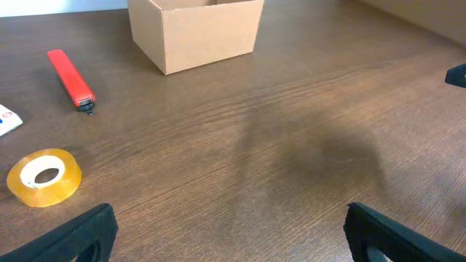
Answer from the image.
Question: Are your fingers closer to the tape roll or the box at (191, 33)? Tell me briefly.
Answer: That would be the tape roll.

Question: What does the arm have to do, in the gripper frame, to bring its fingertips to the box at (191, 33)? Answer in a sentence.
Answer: It's 63 mm to the left, 49 mm up and 317 mm forward.

